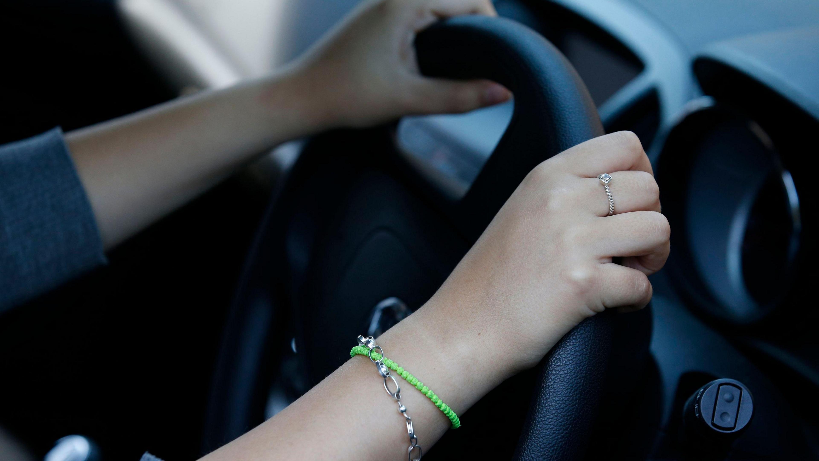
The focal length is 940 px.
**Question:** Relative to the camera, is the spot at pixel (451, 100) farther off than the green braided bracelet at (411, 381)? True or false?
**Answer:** True.

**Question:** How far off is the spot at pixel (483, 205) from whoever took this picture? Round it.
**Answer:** It's roughly 51 centimetres from the lens.

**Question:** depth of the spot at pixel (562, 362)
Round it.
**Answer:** 40 centimetres, roughly.

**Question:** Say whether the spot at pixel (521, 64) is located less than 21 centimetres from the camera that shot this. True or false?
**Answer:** False.

